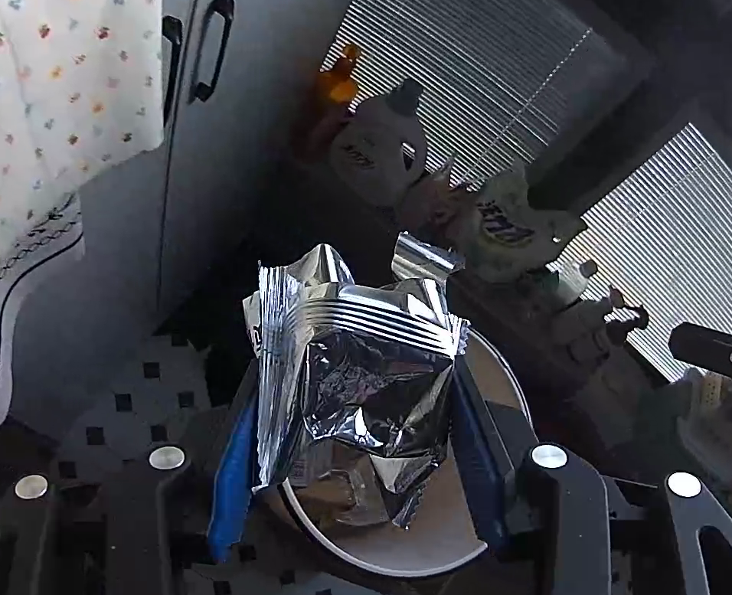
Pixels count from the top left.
Q: Can you estimate how far the crumpled foil wrapper at x=356, y=374 is from point x=599, y=204?
1: 81 cm 2: 52 cm
A: 1: 81 cm
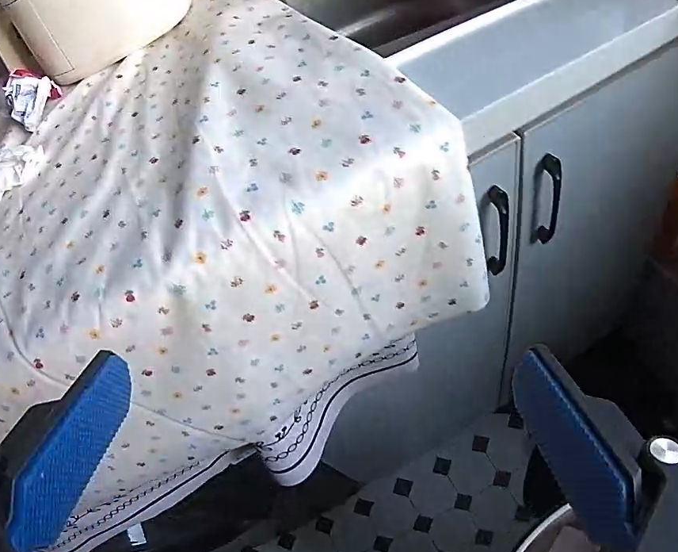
Q: Can you estimate how far the tiled floor at x=399, y=540 is from point x=565, y=310?
1: 63 cm 2: 615 cm 3: 289 cm 4: 135 cm
A: 1: 63 cm
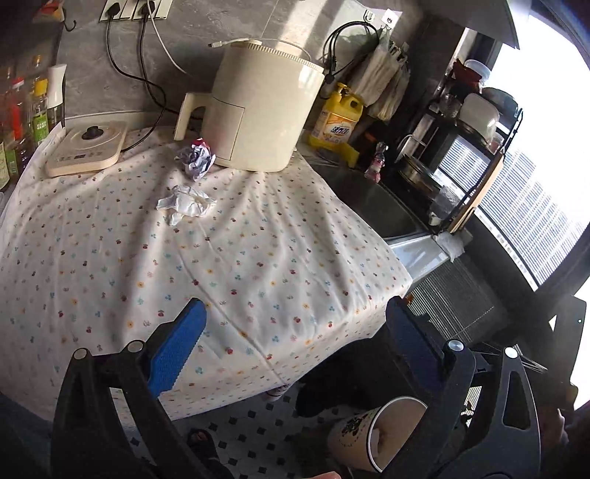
Q: Can you estimate how far the white crumpled tissue at x=186, y=203 is from point x=307, y=424?
1: 453 cm 2: 58 cm 3: 115 cm 4: 228 cm
A: 3: 115 cm
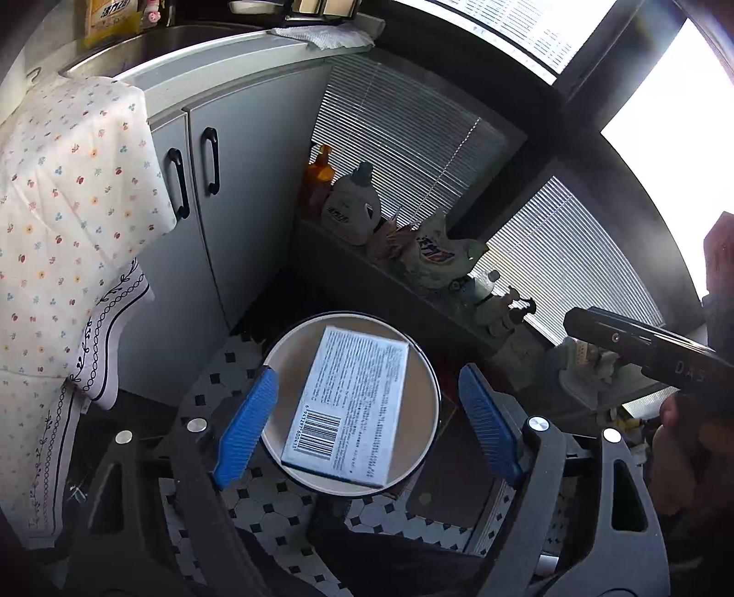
Q: Can you estimate how far the round white bin at x=294, y=335 is from the grey cabinet at x=239, y=221?
1: 32 cm 2: 16 cm
A: 1: 32 cm
